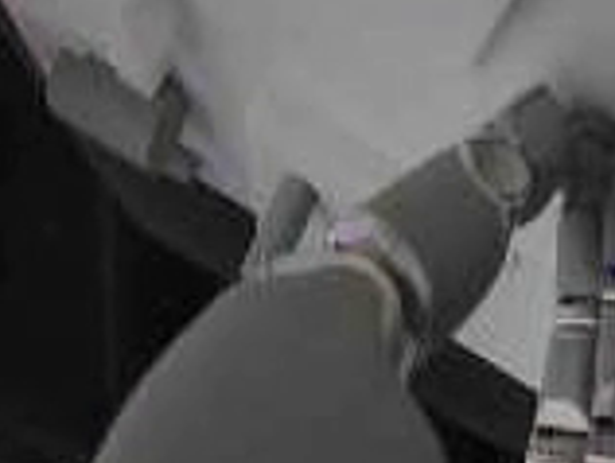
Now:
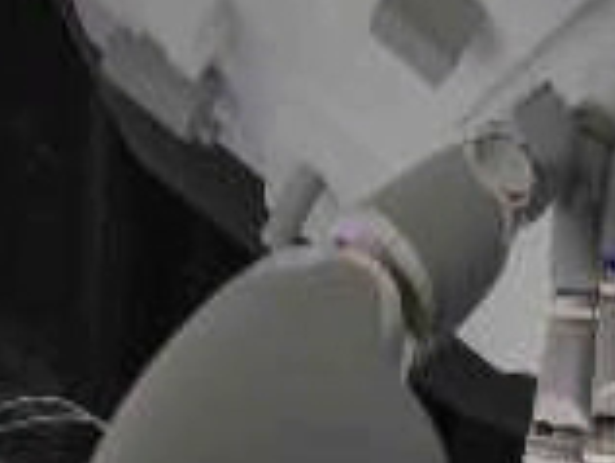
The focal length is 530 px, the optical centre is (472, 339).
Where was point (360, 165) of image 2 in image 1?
[353, 163]
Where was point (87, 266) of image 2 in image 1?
[104, 344]
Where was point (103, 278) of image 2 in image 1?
[121, 354]
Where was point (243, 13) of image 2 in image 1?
out of view
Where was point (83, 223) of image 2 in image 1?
[97, 301]
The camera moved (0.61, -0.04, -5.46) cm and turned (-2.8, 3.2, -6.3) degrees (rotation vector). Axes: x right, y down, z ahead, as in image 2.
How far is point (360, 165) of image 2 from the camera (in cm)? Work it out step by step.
In image 1: (353, 163)
Lens distortion: too large to triangulate
Estimated depth ~ 22.6 cm
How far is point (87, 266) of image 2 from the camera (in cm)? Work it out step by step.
In image 1: (104, 344)
Lens distortion: too large to triangulate
Estimated depth ~ 120.2 cm
